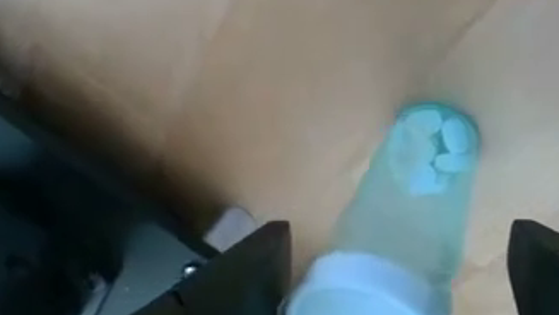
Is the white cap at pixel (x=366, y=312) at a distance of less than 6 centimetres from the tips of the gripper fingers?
yes

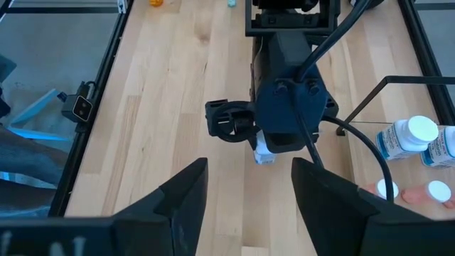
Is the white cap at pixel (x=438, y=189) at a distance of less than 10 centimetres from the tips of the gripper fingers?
no

